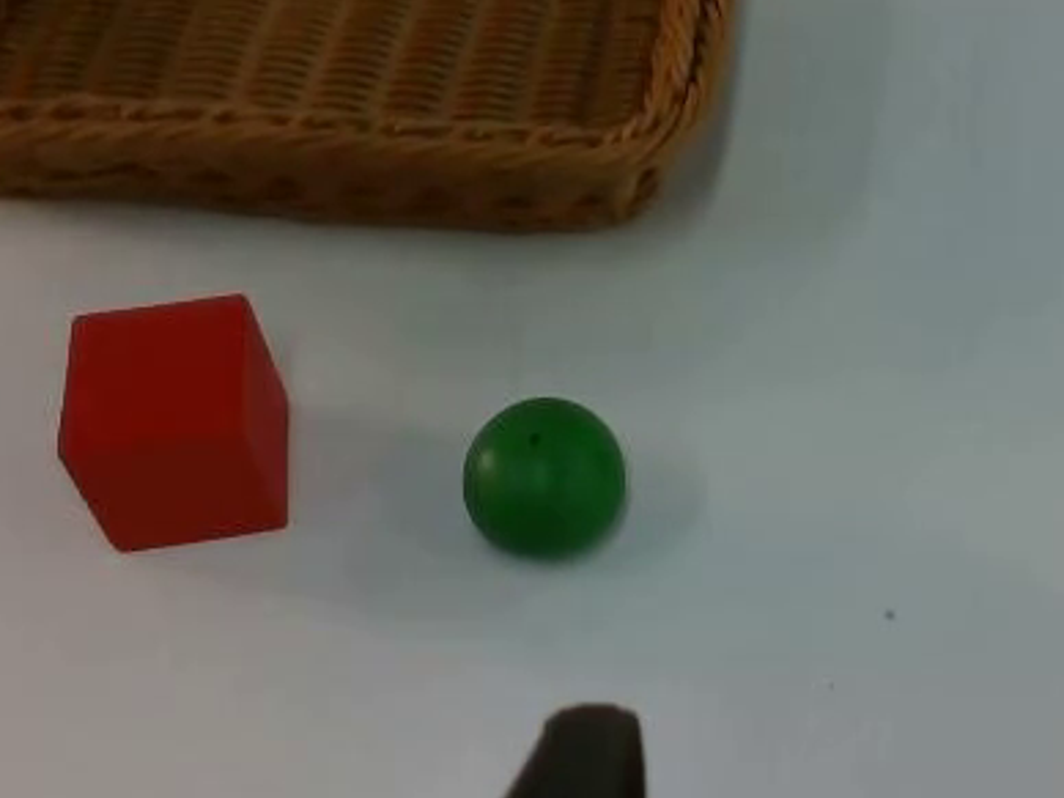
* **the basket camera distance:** 20 inches
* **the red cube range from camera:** 17 inches
